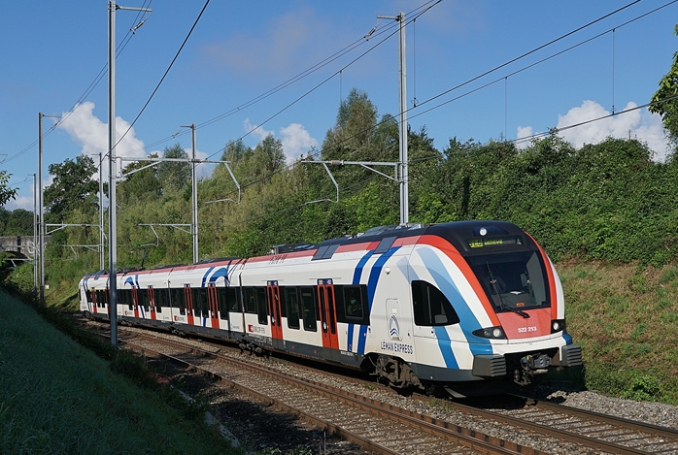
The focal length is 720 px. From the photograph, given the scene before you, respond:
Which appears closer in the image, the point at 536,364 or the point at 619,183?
the point at 536,364

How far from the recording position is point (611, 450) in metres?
9.58

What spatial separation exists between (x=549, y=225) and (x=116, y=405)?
19289mm

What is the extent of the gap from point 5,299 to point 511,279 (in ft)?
43.6

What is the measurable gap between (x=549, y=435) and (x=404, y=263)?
13.7ft

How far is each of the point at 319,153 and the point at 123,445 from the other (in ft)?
159

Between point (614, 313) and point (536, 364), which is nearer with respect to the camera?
point (536, 364)

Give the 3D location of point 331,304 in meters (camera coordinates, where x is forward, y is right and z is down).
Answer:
(16.54, -0.18, 1.78)

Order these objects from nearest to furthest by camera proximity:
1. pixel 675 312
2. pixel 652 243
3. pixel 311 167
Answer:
pixel 675 312
pixel 652 243
pixel 311 167

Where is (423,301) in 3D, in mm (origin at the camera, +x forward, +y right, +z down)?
(13084, 1519, 1347)

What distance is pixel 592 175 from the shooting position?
85.0 feet

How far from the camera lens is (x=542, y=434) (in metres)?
10.8

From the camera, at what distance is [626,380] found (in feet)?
48.1

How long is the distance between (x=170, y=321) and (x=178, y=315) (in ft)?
4.99

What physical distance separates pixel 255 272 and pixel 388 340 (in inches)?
302

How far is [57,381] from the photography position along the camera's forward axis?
890cm

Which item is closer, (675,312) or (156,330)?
(675,312)

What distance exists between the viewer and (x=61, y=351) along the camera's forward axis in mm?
13272

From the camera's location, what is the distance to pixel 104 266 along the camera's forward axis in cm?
5498

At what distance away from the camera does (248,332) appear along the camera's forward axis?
2197 cm

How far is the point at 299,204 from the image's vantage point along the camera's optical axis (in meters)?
45.2

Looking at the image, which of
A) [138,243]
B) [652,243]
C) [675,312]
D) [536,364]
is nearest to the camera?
[536,364]

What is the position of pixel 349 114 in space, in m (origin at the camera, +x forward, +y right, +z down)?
(69.47, 0.94, -10.84)
